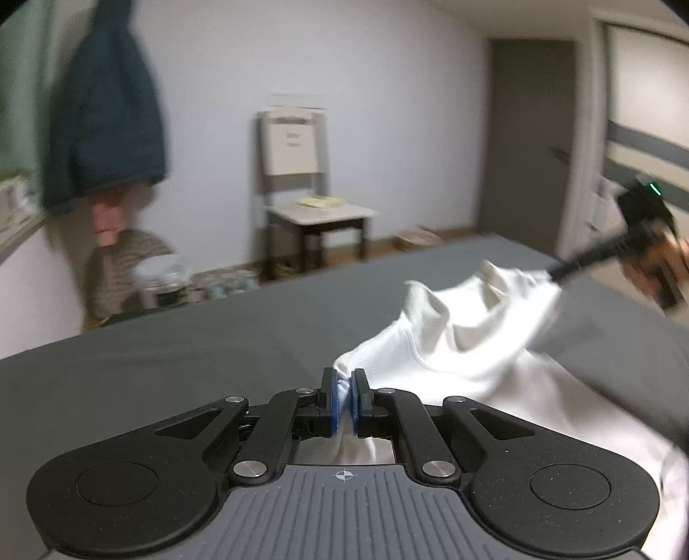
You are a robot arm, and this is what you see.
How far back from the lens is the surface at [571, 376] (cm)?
34.6
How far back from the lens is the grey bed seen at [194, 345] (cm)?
38.6
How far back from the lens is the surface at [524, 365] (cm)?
36.2
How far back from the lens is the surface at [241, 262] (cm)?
175.4
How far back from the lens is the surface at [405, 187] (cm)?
219.8
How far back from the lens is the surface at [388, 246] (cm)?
225.4
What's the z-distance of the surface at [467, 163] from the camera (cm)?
248.8
